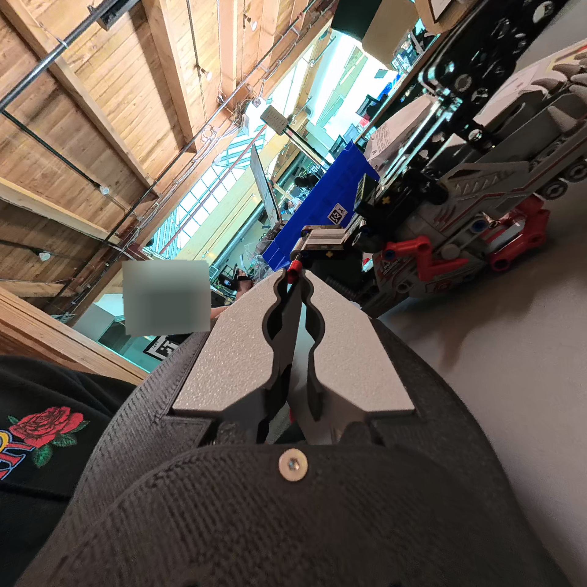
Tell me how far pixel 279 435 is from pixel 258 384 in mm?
188

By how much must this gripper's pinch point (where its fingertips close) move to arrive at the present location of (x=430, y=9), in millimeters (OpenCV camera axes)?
(204, -411, 216)

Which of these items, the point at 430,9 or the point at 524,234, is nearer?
the point at 524,234

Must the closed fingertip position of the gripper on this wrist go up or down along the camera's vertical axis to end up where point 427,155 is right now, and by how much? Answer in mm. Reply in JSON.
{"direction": "up", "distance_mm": 48}

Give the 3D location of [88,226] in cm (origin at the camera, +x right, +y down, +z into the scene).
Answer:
(-318.0, -104.1, 382.1)

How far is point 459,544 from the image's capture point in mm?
40

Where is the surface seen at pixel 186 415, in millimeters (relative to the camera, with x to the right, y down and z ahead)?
(-27, 31, 62)

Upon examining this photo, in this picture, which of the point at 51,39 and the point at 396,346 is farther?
the point at 51,39

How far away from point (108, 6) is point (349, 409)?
3.42m

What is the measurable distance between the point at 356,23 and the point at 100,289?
5275mm

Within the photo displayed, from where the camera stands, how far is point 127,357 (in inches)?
176.41

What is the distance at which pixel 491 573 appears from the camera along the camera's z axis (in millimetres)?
38

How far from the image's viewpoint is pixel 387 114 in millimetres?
2007

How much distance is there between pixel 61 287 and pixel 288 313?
225.12 inches

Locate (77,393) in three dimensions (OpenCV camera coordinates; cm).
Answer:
(-25.8, 12.0, 29.5)

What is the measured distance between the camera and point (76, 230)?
3669mm

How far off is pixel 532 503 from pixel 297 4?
759.6 centimetres

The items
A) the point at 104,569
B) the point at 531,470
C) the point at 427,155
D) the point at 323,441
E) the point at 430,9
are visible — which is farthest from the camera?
the point at 430,9

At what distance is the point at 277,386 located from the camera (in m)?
0.08

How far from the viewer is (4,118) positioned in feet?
7.62

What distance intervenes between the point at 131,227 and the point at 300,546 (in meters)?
6.11

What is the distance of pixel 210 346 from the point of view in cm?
8.2

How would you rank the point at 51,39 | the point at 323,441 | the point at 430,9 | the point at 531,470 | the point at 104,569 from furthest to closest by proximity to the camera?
the point at 51,39
the point at 430,9
the point at 323,441
the point at 531,470
the point at 104,569

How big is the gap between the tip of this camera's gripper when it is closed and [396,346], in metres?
0.08

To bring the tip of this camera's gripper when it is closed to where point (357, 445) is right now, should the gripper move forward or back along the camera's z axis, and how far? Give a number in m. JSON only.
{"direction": "back", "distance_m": 0.100}

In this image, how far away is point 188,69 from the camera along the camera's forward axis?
384.3cm

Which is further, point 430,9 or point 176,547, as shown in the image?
point 430,9
